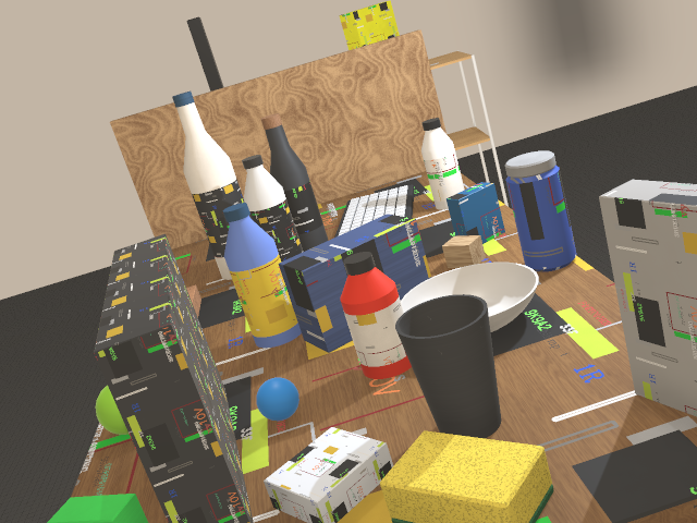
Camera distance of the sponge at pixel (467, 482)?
53.5 centimetres
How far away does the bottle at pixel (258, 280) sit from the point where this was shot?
93.1 centimetres
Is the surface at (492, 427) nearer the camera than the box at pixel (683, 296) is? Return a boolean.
false
